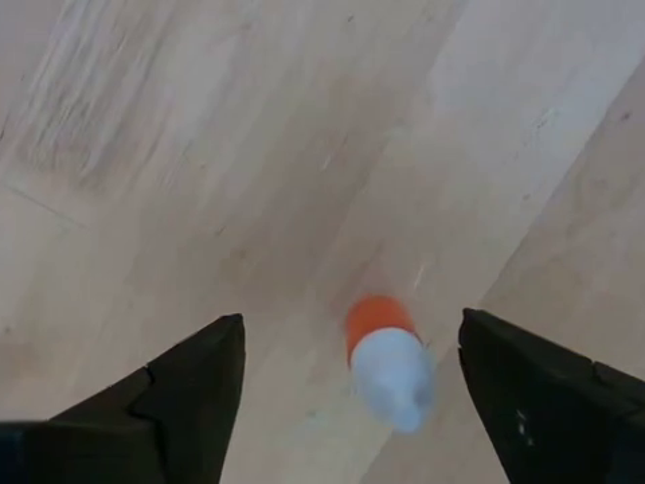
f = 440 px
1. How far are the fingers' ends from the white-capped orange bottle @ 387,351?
0.013 metres.
